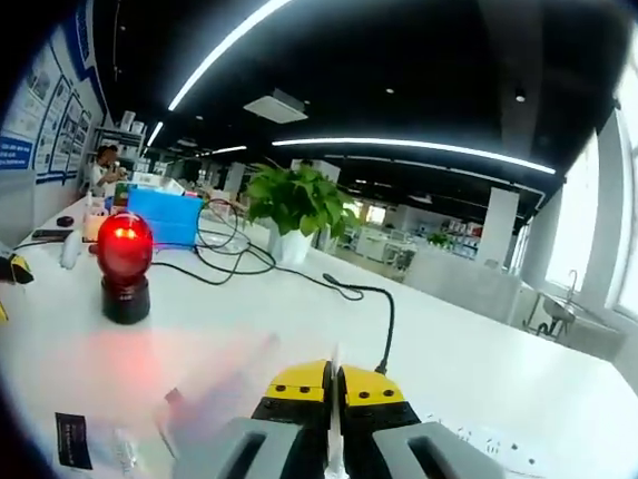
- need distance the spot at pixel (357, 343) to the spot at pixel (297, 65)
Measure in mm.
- 3278 millimeters
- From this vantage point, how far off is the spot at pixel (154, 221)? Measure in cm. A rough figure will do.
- 50 centimeters
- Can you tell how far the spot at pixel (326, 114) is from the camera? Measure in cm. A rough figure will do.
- 372 centimeters
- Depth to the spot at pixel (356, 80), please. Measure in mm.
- 2553 millimeters
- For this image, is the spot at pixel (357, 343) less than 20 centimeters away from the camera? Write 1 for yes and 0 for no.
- 0
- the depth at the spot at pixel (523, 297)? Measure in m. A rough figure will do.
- 1.70 meters
